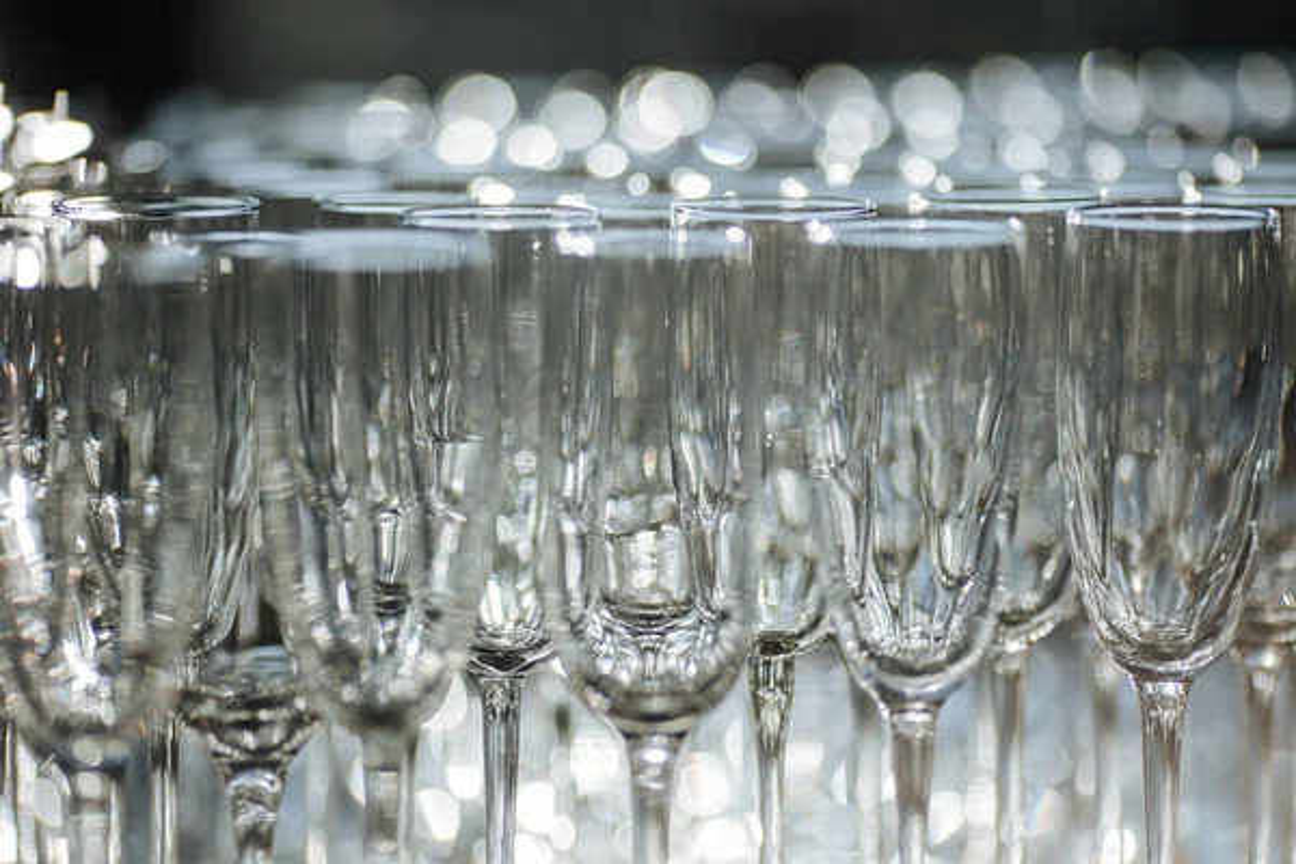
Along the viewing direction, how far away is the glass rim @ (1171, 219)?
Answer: The depth is 85.4 centimeters.
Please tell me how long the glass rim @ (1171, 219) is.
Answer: It's about 5.3 centimeters long.
